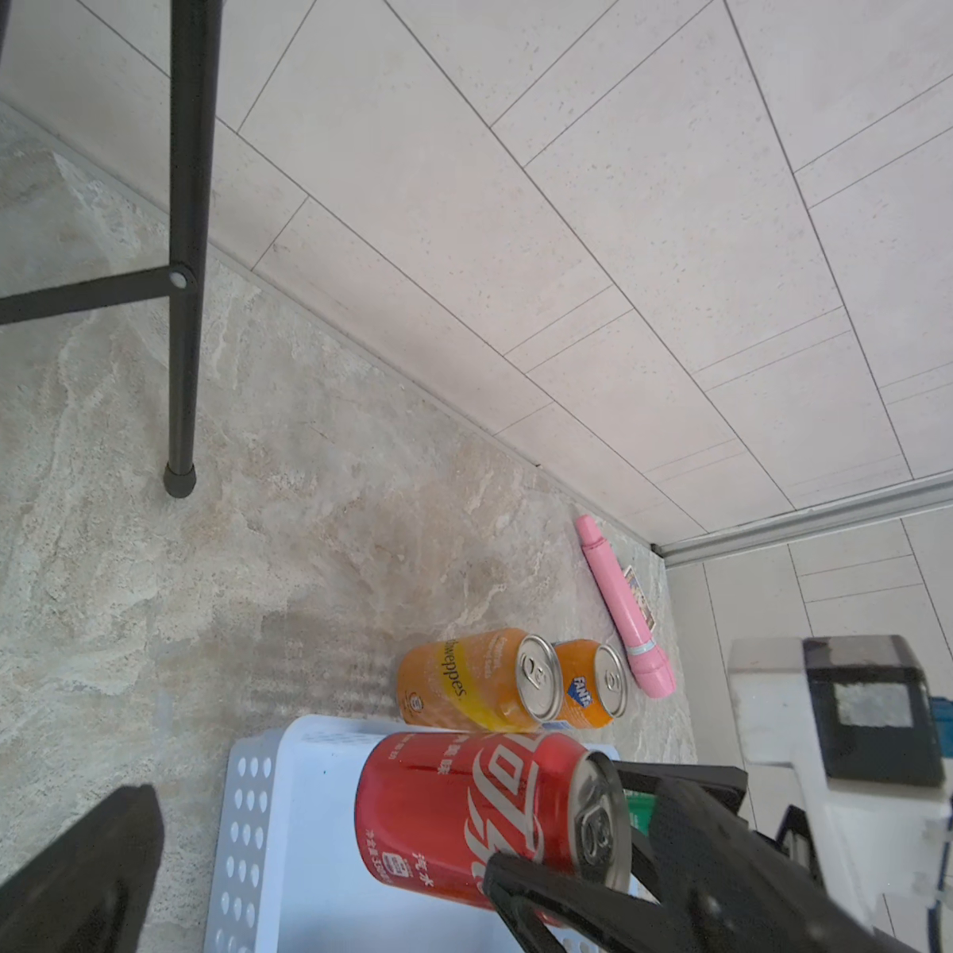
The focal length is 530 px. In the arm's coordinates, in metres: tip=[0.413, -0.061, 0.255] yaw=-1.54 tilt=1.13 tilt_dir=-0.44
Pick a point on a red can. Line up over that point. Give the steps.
Red can: at (485, 816)
Going straight down, the gripper lands at: (54, 796)
Gap right in the image ≈ 0.123 m
Gap up in the image ≈ -0.007 m
Image right, in the arm's axes = (cos(yaw), sin(yaw)) = (cos(-1.54), sin(-1.54)) = (0.031, -1.000)
Image up, in the arm's axes = (-sin(yaw), cos(yaw)) = (1.000, 0.031)
Move = gap right × image right + gap up × image up = 0.123 × (0.031, -1.000) + (-0.007) × (1.000, 0.031) = (-0.003, -0.123) m
New position = tip + move = (0.413, -0.061) + (-0.003, -0.123) = (0.410, -0.184) m
Length of the move = √((-0.003)² + (-0.123)²) = 0.123 m
Lined up before moving (within 0.02 m)? 0.123 ≥ 0.02, so no
